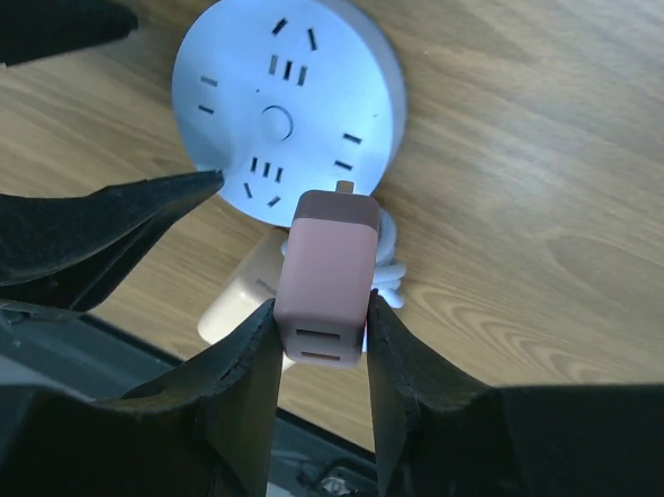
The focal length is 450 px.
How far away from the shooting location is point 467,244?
23.5 centimetres

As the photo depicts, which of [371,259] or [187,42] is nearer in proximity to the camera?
[371,259]

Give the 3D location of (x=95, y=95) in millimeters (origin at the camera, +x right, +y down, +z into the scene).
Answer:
(-130, -84, 244)

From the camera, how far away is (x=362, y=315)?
0.122 metres

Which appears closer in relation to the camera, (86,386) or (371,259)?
(371,259)

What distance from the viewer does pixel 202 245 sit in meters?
0.291

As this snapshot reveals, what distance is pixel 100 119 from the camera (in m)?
0.253

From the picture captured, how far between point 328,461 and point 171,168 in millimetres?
311

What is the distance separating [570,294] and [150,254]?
266 mm

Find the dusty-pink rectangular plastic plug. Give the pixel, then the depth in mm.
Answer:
(329, 270), 126 mm

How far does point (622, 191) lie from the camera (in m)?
0.196

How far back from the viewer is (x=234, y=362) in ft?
0.300

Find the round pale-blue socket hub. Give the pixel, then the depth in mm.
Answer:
(280, 101), 183 mm

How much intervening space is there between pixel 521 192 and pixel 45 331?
0.421 metres

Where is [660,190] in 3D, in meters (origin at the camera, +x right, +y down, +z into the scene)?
(0.145, -0.026, 0.191)

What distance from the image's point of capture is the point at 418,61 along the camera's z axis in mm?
188

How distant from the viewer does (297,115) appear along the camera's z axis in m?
0.184

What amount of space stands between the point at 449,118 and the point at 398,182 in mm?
41

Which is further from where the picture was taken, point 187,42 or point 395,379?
point 187,42
